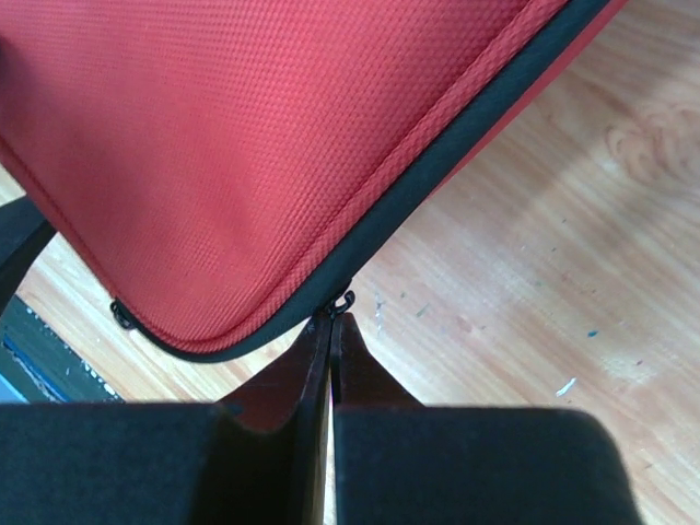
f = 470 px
<question>Which sits closer to the camera, pixel [199, 182] or pixel [652, 195], in this frame?</question>
<answer>pixel [199, 182]</answer>
<question>From where this photo was taken, how far away is pixel [360, 167]? Use cm. No need to be exact.</question>
<answer>11</answer>
<question>What's nearer the camera in this picture, pixel [422, 126] or pixel [361, 263]?</question>
<answer>pixel [422, 126]</answer>
<question>How far do you reckon pixel [242, 278] is from pixel [361, 263]? Use cm. No need to be exact.</question>
<answer>4</answer>
